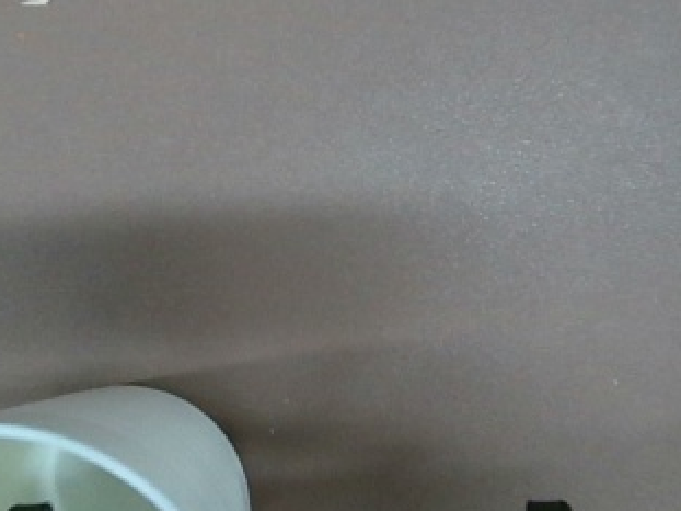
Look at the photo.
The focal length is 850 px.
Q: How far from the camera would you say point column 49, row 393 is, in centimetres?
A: 20.1 centimetres
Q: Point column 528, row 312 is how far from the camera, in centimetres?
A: 19.8 centimetres
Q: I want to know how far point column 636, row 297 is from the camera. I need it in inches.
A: 7.8 inches
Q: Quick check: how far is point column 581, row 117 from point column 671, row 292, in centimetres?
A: 4.6 centimetres
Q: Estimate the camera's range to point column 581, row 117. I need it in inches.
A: 7.7 inches
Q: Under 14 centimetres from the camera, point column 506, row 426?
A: No
